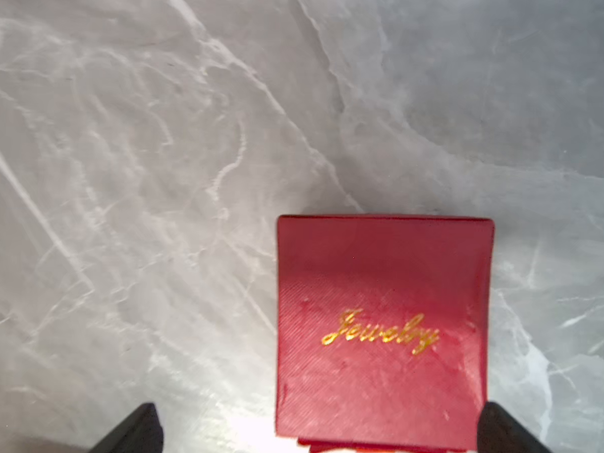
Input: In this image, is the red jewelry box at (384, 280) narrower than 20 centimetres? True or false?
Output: true
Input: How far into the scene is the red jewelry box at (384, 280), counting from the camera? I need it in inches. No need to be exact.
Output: 5 inches
